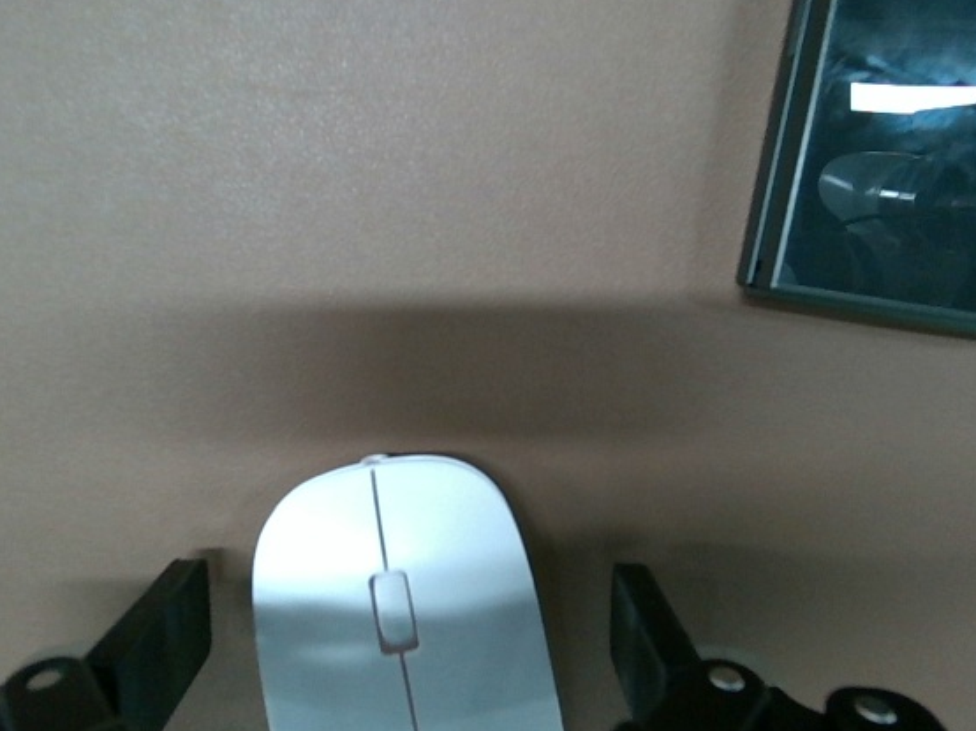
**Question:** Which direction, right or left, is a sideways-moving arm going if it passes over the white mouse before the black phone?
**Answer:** Right

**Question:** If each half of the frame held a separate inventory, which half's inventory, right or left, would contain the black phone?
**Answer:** Right

